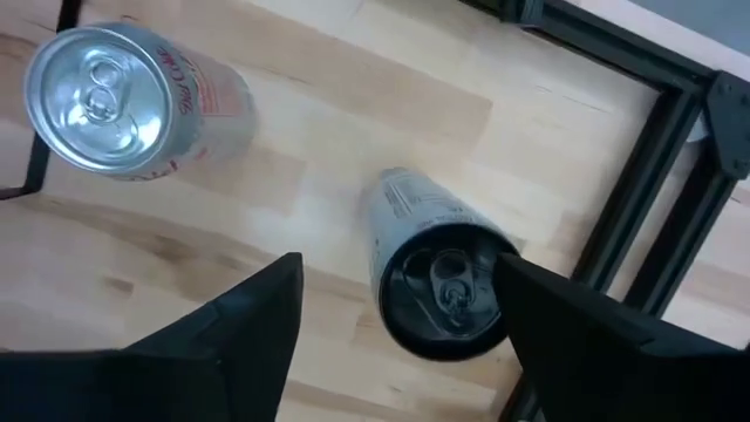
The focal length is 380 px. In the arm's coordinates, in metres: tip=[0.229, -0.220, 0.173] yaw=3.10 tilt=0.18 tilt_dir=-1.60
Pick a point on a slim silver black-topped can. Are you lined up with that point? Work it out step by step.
Slim silver black-topped can: pixel (440, 287)
Where the gripper would land: (403, 248)
Gap right in the image: about 0.014 m
Gap up in the image: about -0.015 m
Image right, in the arm's axes = (cos(yaw), sin(yaw)) = (cos(3.10), sin(3.10)) = (-0.999, 0.042)
Image up, in the arm's axes = (-sin(yaw), cos(yaw)) = (-0.042, -0.999)
Move = gap right * image right + gap up * image up = 0.014 * (-0.999, 0.042) + (-0.015) * (-0.042, -0.999) = (-0.013, 0.016) m
Target = tip + move = (0.229, -0.220) + (-0.013, 0.016) = (0.216, -0.204) m
Distance to move = sqrt((-0.013)^2 + 0.016^2) = 0.021 m
Lined up (within 0.02 m)? 0.021 >= 0.02, so no
